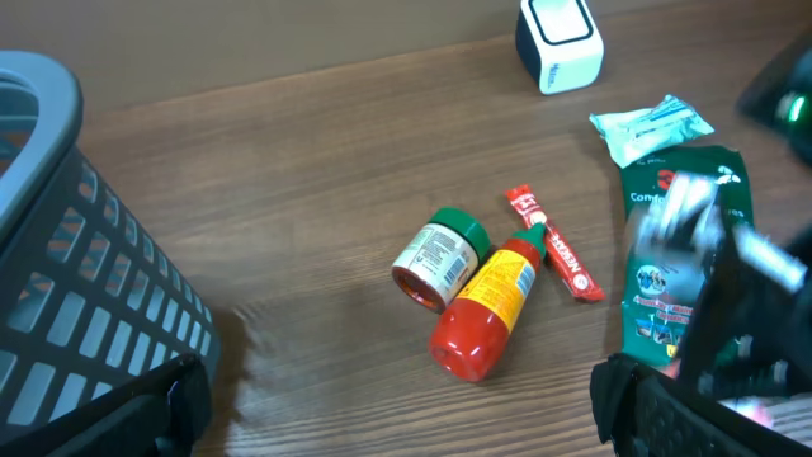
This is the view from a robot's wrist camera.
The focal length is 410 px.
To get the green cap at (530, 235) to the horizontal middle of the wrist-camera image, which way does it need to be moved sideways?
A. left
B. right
A.
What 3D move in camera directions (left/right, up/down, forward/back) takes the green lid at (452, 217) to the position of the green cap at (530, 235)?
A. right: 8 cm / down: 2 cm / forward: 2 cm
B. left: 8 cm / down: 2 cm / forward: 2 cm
A.
